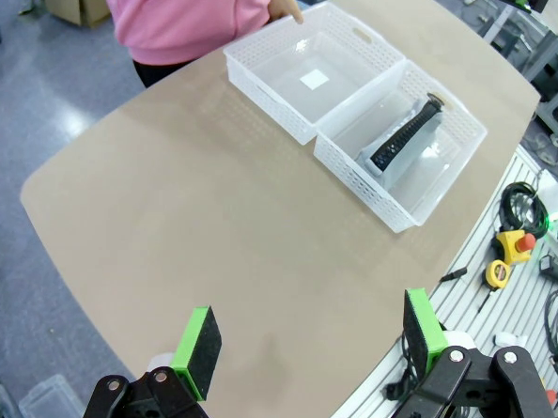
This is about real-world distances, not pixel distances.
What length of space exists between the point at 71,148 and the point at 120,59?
156.0cm

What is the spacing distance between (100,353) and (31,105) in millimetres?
1434

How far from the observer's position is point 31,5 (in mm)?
1889

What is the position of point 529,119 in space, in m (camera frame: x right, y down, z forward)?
(0.677, -0.244, 0.726)

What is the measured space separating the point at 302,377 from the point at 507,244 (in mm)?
567

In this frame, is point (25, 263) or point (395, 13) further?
point (25, 263)

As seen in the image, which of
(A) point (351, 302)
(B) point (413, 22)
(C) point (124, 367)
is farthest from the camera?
(C) point (124, 367)

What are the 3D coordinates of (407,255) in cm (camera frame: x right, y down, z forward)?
(20.8, 7.6, 52.5)

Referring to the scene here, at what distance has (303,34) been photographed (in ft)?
2.150

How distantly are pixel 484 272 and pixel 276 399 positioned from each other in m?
0.561

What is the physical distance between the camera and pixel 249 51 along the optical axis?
0.577 metres

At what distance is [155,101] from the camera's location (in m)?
0.564

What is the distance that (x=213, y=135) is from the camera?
555mm

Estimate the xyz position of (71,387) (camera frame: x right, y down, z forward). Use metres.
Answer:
(-0.856, 0.731, 1.082)

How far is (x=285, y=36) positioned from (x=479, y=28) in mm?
2825

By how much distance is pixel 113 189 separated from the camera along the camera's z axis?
1.620 feet

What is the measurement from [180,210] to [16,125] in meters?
1.737

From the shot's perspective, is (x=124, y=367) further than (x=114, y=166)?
Yes

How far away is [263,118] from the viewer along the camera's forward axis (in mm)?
581

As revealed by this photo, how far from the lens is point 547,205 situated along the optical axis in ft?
2.433

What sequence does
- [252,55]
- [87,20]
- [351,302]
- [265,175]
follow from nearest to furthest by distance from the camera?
[351,302], [265,175], [252,55], [87,20]

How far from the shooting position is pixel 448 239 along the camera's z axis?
548mm

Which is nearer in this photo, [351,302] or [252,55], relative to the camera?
[351,302]
